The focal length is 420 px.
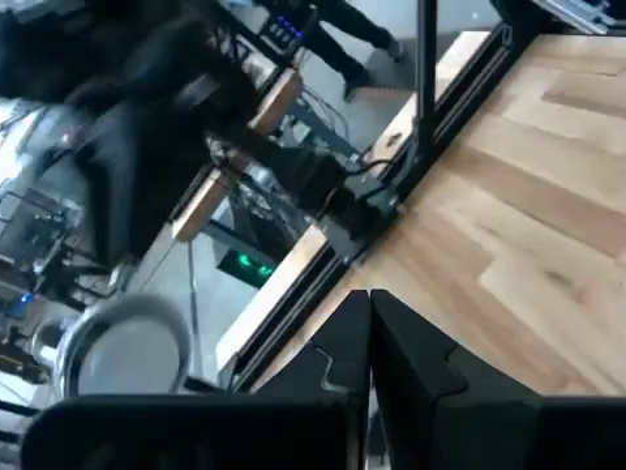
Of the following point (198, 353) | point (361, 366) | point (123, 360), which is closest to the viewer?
point (361, 366)

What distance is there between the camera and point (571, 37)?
20.35 inches

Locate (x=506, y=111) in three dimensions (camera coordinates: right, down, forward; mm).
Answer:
(257, -163, 544)

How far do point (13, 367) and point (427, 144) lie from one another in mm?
4706

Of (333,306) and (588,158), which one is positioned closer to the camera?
(588,158)

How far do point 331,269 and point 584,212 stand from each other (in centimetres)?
35.8

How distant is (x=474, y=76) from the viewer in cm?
62.4

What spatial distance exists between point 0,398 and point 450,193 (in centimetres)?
438.8

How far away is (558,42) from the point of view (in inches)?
20.91

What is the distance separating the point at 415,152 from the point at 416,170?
0.027 m

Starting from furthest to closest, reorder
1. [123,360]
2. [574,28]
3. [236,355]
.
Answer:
[236,355]
[574,28]
[123,360]

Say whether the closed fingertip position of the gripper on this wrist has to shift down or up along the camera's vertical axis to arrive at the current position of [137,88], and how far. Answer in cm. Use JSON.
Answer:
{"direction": "up", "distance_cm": 10.0}

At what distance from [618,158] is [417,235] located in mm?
242

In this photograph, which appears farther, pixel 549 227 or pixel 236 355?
pixel 236 355

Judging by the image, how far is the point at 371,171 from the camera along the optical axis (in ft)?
2.140

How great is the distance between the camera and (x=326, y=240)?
70.4cm

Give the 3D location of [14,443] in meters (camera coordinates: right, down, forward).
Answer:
(-2.276, 1.594, 3.330)

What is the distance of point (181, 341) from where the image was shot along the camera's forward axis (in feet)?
1.386

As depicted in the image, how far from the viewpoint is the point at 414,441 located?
0.068 m

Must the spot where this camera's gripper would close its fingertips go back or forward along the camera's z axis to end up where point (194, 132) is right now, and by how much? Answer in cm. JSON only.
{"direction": "forward", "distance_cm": 13.3}

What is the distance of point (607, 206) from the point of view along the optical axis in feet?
1.228

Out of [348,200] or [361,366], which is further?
[348,200]

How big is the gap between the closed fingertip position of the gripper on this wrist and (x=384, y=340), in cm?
2.5

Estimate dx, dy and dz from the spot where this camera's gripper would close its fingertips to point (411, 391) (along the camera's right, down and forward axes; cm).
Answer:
(0.0, 0.6, -4.0)

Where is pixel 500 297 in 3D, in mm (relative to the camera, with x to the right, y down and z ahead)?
(190, 63, 417)

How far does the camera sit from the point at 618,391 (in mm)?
299
